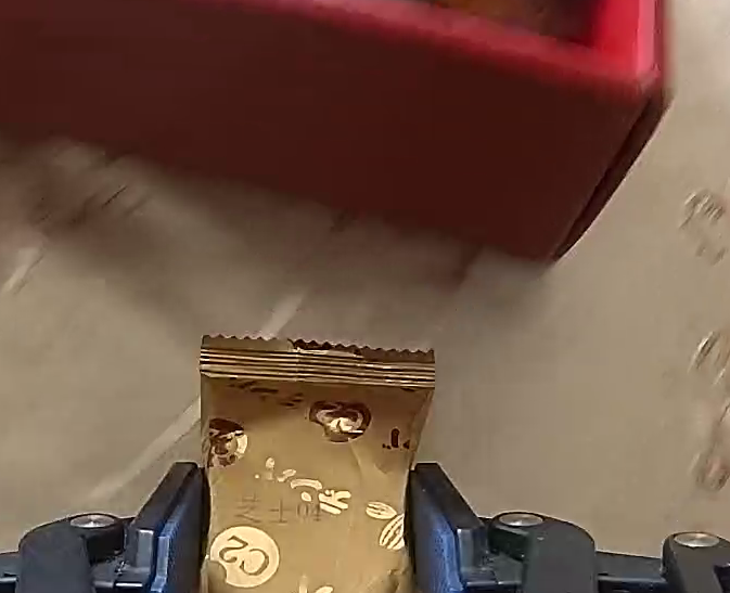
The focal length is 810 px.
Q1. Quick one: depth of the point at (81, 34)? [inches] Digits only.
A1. 5.7

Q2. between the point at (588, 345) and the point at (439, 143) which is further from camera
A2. point at (588, 345)

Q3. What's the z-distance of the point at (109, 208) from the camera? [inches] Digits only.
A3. 7.3

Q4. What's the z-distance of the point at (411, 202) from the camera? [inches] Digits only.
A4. 6.9

